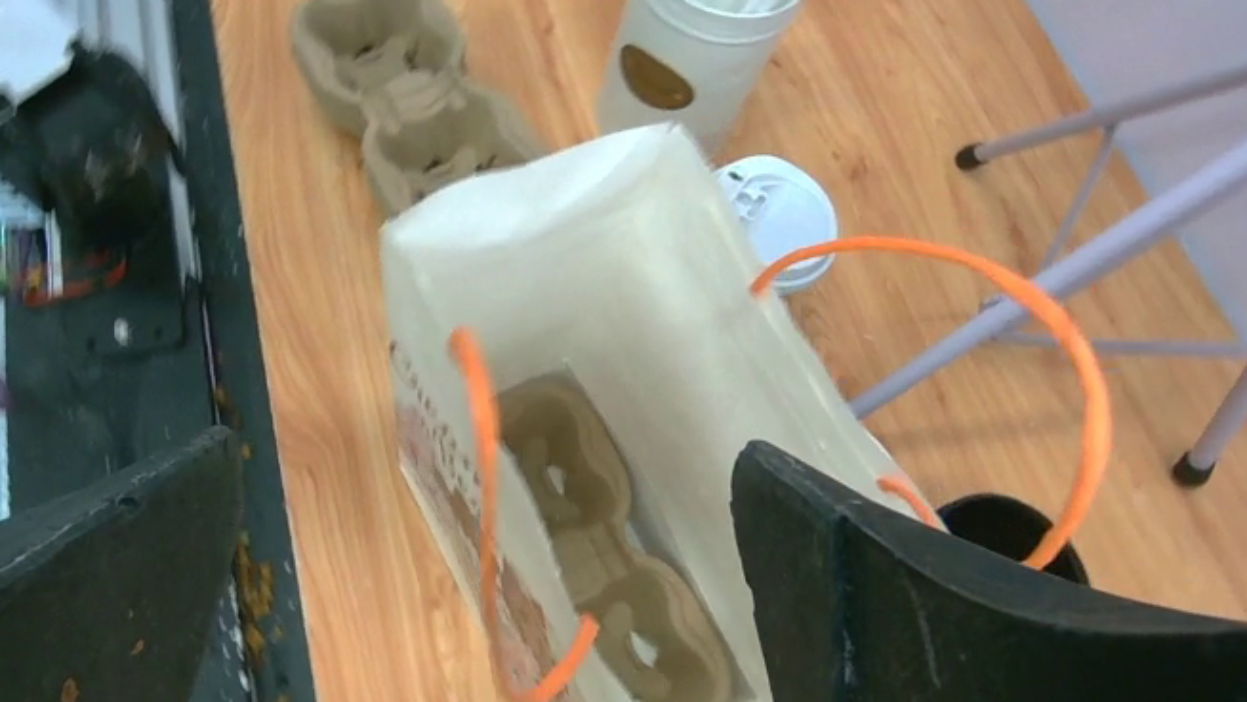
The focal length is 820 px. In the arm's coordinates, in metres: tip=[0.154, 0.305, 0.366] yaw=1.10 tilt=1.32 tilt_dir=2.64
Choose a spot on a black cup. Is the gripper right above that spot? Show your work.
Black cup: pixel (988, 519)
Where the gripper would land: (437, 641)
Error right in the picture ~ 0.288 m
Error up in the picture ~ 0.056 m
Picture right, in the arm's axes = (cos(yaw), sin(yaw)) = (cos(1.10), sin(1.10)) = (0.454, 0.891)
Picture up, in the arm's axes = (-sin(yaw), cos(yaw)) = (-0.891, 0.454)
Move = error right * picture right + error up * picture up = 0.288 * (0.454, 0.891) + 0.056 * (-0.891, 0.454) = (0.081, 0.282) m
Goal = tip + move = (0.154, 0.305) + (0.081, 0.282) = (0.235, 0.587) m
Length of the move = sqrt(0.081**2 + 0.282**2) = 0.293 m
Lined up (within 0.02 m)? 0.293 >= 0.02, so no
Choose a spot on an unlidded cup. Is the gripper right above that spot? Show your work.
Unlidded cup: pixel (691, 52)
Where the gripper would land: (437, 641)
Error right in the picture ~ 0.140 m
Error up in the picture ~ 0.336 m
Picture right, in the arm's axes = (cos(yaw), sin(yaw)) = (cos(1.10), sin(1.10)) = (0.454, 0.891)
Picture up, in the arm's axes = (-sin(yaw), cos(yaw)) = (-0.891, 0.454)
Move = error right * picture right + error up * picture up = 0.140 * (0.454, 0.891) + 0.336 * (-0.891, 0.454) = (-0.236, 0.277) m
Goal = tip + move = (0.154, 0.305) + (-0.236, 0.277) = (-0.082, 0.582) m
Length of the move = sqrt((-0.236)**2 + 0.277**2) = 0.364 m
Lined up (within 0.02 m)? 0.364 >= 0.02, so no
